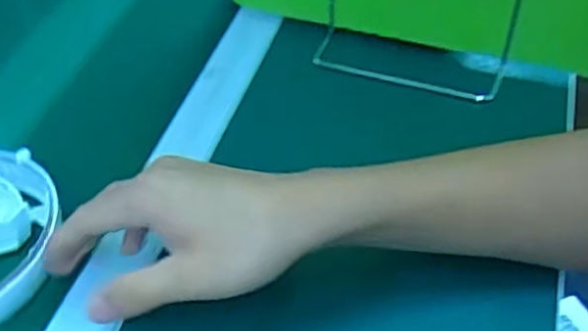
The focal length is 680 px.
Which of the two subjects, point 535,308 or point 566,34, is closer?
point 535,308

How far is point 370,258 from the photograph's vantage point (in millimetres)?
402

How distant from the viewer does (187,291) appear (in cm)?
34.2

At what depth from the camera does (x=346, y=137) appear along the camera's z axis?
0.619 m

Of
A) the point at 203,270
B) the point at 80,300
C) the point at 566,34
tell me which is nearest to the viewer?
the point at 203,270

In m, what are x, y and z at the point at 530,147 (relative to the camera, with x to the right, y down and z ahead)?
(0.139, -0.010, 0.408)

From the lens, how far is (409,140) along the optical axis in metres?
0.621

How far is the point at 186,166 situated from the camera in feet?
1.167

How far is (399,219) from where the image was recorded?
1.205 ft

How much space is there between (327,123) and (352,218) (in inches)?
10.02

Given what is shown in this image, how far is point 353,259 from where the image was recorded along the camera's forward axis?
40.3 centimetres

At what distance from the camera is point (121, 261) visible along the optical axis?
0.414m

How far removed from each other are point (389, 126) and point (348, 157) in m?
0.055

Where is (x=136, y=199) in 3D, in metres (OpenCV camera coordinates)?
(-0.080, 0.017, 0.339)

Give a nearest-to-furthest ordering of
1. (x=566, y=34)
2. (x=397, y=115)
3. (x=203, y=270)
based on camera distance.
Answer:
1. (x=203, y=270)
2. (x=566, y=34)
3. (x=397, y=115)

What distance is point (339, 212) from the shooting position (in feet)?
1.158

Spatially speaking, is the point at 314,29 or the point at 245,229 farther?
the point at 314,29

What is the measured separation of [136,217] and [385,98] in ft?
0.946

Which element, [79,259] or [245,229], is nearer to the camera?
[245,229]

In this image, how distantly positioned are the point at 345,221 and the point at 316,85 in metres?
0.239

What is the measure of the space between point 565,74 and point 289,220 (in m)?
0.314

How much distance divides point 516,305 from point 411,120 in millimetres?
226

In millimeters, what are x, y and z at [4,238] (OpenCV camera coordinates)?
(-191, 48, 436)
